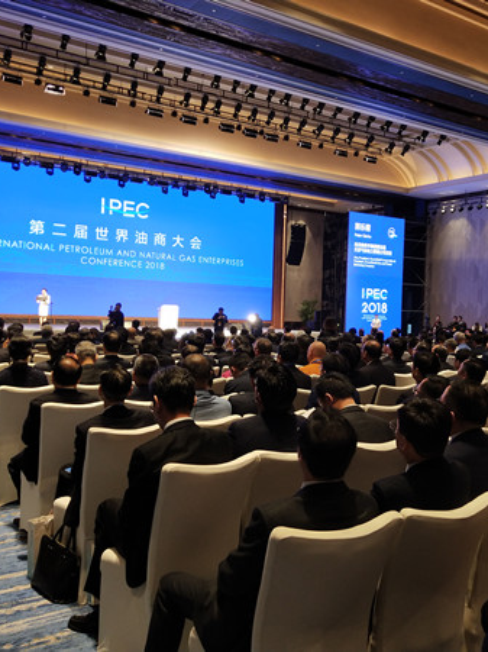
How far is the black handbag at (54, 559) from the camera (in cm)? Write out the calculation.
Opposite edges: (64, 524), (57, 604)
Real span ≈ 43.9 cm
Apparent span = √((64 − 57)² + (604 − 524)²) = 80 px
Focal length ≈ 750 px
Distance from the camera = focal length × real span / apparent span = 750 × 43.9 / 80 = 411.6 cm
